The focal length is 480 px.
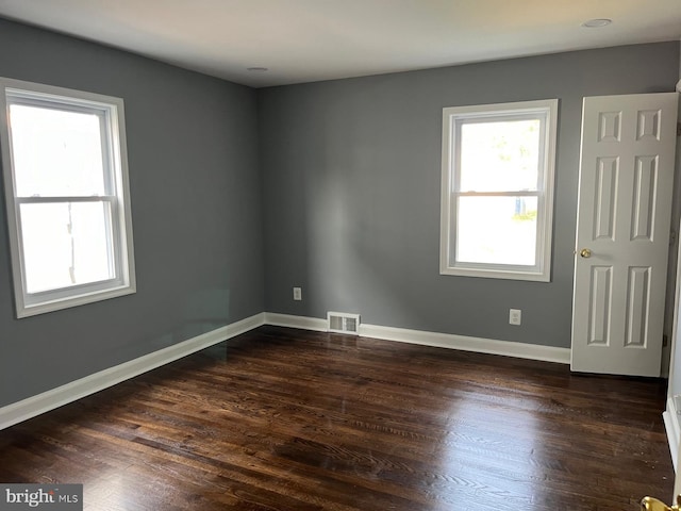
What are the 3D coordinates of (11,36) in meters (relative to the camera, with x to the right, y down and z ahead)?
(-1.96, -1.30, 2.87)

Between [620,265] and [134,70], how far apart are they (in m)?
3.87

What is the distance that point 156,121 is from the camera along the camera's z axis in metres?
3.84

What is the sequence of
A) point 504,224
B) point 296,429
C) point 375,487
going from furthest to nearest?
point 504,224 → point 296,429 → point 375,487

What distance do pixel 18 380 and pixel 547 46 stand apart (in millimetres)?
4232

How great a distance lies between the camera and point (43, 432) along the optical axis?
2863mm

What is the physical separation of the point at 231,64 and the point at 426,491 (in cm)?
342

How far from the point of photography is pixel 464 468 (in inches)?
96.7

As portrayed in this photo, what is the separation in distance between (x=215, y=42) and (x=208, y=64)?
0.64 m

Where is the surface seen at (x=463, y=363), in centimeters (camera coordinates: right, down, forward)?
(101, 88, 395)

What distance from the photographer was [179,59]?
376 cm

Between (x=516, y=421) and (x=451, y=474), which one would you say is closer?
(x=451, y=474)

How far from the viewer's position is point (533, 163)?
394 cm

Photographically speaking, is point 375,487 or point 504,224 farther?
point 504,224

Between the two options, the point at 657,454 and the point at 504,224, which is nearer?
the point at 657,454

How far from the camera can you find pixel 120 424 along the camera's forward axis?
2.97 m

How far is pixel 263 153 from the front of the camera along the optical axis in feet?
16.4

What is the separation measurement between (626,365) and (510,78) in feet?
7.80

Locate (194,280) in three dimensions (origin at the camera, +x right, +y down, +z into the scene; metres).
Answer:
(-1.30, 0.22, 4.29)

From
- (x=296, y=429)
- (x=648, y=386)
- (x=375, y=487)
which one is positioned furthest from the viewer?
(x=648, y=386)

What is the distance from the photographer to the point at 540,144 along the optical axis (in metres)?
3.89

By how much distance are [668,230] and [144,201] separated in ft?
12.7

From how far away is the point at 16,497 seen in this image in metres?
2.29
